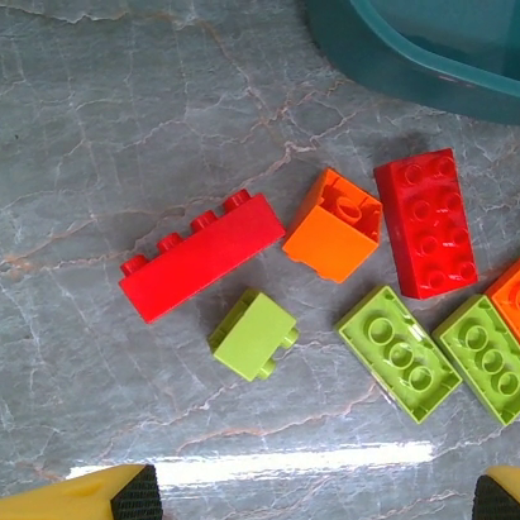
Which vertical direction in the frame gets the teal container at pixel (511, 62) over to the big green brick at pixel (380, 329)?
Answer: down
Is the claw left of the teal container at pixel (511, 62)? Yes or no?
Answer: yes
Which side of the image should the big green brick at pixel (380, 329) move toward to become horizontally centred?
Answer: left
